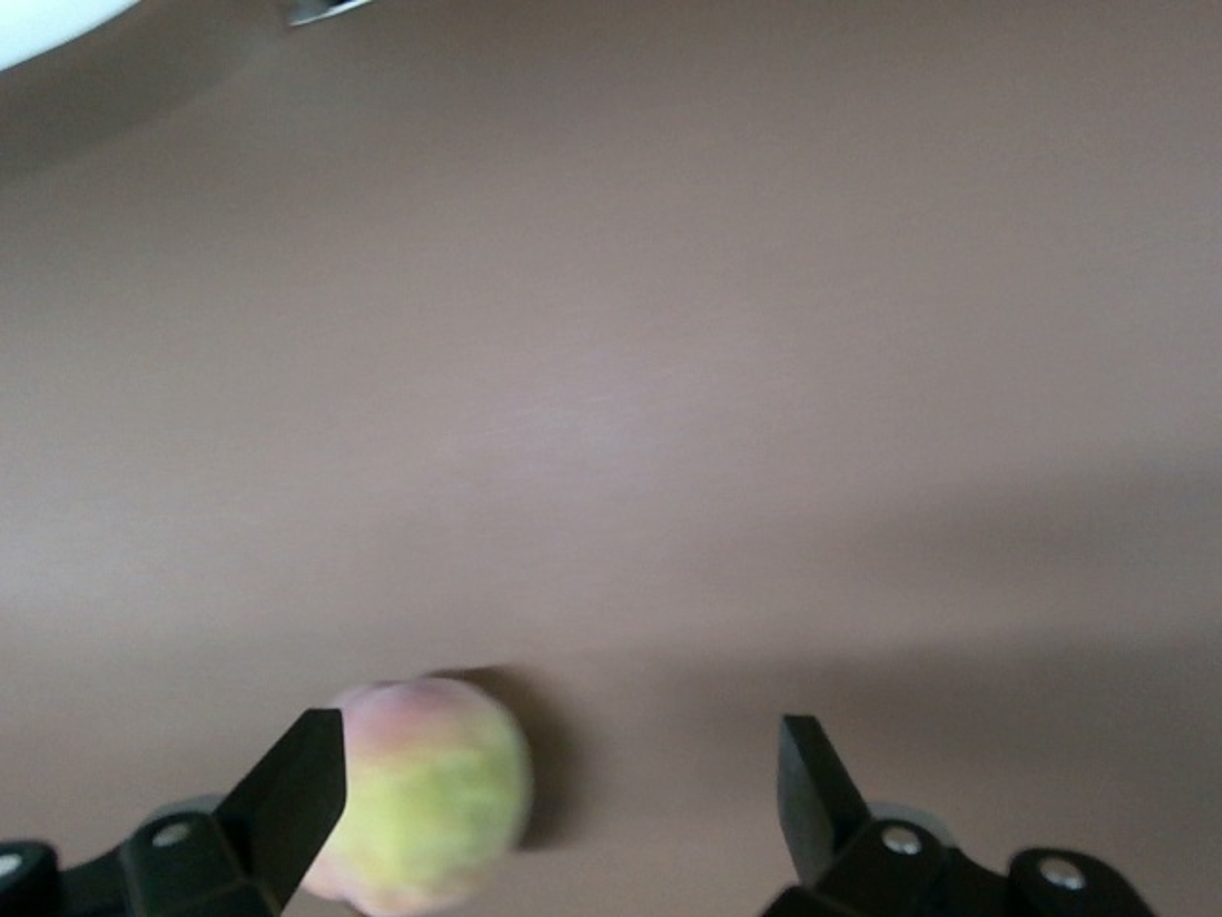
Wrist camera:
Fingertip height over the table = 110 mm
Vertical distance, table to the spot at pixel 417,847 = 72 mm
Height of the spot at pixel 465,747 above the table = 54 mm
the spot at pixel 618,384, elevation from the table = 0 mm
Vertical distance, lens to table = 265 mm
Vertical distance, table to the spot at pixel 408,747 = 65 mm
